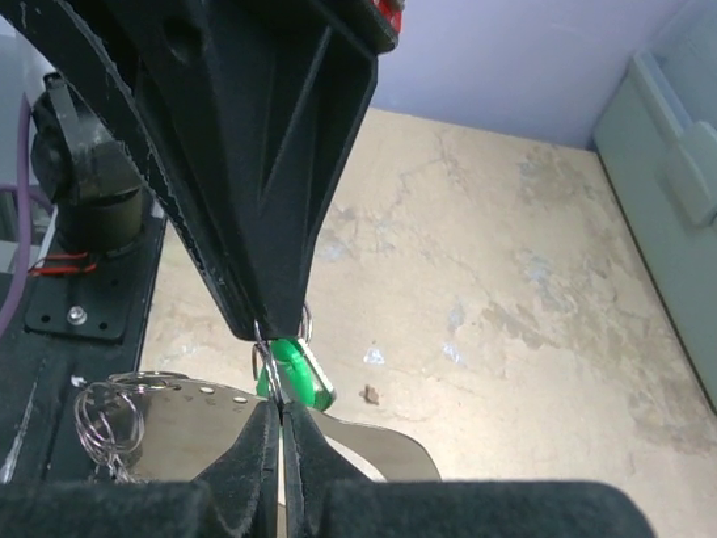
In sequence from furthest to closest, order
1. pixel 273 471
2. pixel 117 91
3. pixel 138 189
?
1. pixel 138 189
2. pixel 117 91
3. pixel 273 471

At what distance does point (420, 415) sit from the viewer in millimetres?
439

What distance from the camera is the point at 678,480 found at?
1.556ft

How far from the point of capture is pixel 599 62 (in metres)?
0.701

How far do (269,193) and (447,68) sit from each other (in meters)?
0.601

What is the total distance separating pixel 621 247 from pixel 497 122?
21.8cm

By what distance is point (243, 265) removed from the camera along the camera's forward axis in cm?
13.7

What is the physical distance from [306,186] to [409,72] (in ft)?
1.884

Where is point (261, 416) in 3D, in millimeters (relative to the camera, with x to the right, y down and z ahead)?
(-22, 34, 127)

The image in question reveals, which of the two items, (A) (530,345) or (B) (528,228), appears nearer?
(A) (530,345)

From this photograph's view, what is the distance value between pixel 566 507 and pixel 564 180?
27.82 inches

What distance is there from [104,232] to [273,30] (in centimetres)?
32.0

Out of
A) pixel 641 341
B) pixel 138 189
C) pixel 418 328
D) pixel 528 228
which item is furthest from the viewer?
pixel 528 228

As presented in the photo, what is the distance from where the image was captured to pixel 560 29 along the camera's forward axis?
2.189 ft

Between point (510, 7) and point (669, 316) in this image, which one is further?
point (510, 7)

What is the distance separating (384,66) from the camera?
0.677m

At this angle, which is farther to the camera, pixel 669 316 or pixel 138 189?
pixel 669 316

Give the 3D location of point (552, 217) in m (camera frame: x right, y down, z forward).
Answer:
(0.206, -0.055, 0.644)

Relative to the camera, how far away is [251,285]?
0.458ft

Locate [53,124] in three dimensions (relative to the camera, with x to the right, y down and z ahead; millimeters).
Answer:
(-184, -88, 326)

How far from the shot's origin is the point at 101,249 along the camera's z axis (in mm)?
419

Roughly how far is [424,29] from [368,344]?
37.9 cm

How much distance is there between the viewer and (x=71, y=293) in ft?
1.311
